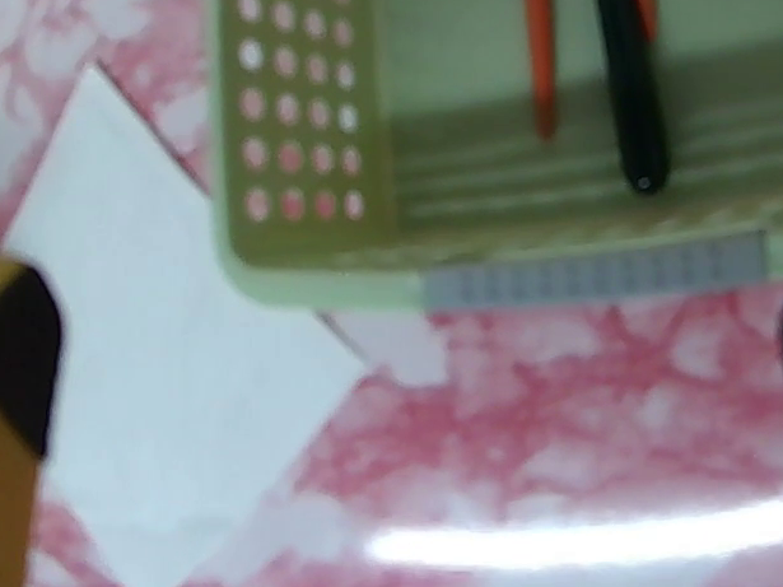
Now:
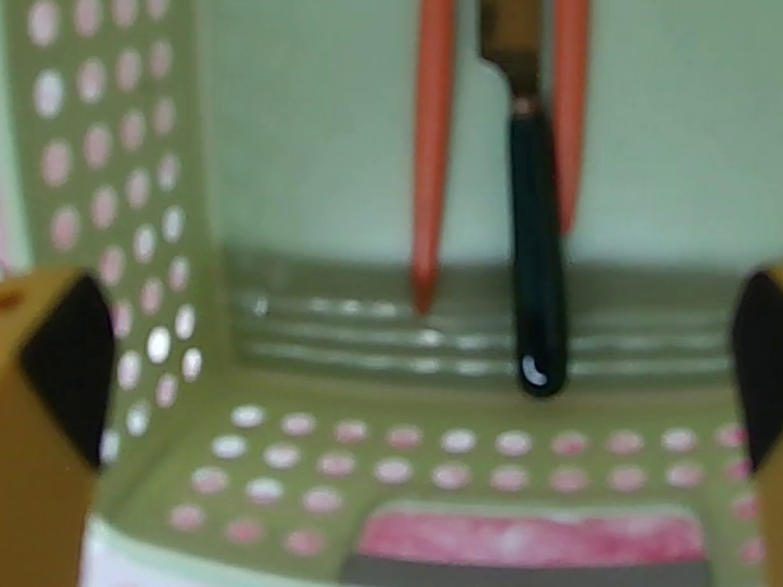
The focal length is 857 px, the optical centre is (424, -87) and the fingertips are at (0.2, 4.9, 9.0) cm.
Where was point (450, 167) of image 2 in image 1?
[554, 9]
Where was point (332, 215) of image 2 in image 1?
[470, 73]
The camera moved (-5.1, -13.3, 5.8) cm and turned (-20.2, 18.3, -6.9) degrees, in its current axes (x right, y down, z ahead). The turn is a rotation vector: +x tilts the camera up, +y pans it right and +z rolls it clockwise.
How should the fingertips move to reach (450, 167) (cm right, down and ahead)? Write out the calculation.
Same point in image 1: (554, 9)
Lens distortion: small
Corrected for the turn = (554, 9) rotated by (20.2, -18.3, 6.9) degrees = (282, -301)
Shift in y = -301 - 167 = -468 px
Pixels from centre = -301 - (-87) = -214 px
Depth = (focal length * move down - pixels from centre * move ahead) / shift = (857 * (-13.3) - (-214) * 5.8) / (-468) = (-11398.1 - (-1241.2)) / (-468) = -10156.9 / (-468) = 21.7 cm
Right of the camera ~ 0.7 cm
Down from the camera ~ 6.7 cm
From the fingertips = (right, down, depth) - fingertips = (0.7, 6.7, 21.7) - (0.2, 4.9, 9.0) = (0.5, 1.8, 12.7) cm
Is that point where the fingertips would close? no
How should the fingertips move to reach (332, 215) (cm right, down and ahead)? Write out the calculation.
Same point in image 1: (470, 73)
Lens distortion: small
Corrected for the turn = (470, 73) rotated by (20.2, -18.3, 6.9) degrees = (187, -247)
Shift in y = -247 - 215 = -462 px
Pixels from centre = -247 - (-87) = -160 px
Depth = (focal length * move down - pixels from centre * move ahead) / shift = (857 * (-13.3) - (-160) * 5.8) / (-462) = (-11398.1 - (-928)) / (-462) = -10470.1 / (-462) = 22.7 cm
Right of the camera ~ -2.6 cm
Down from the camera ~ 8.5 cm
From the fingertips = (right, down, depth) - fingertips = (-2.6, 8.5, 22.7) - (0.2, 4.9, 9.0) = (-2.8, 3.6, 13.7) cm
Is that point where the fingertips would close? no
